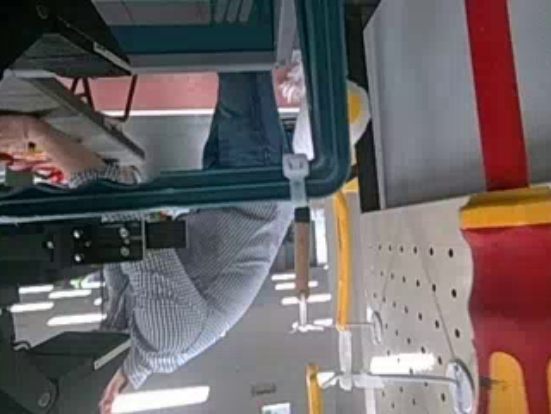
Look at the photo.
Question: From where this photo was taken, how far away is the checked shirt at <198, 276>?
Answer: 96.1 cm, roughly.

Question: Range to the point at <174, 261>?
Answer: About 84.6 cm from the camera.

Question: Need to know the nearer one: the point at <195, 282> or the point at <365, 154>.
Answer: The point at <365, 154>, I think.

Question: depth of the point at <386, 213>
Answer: The camera is 38.3 cm from the point at <386, 213>.

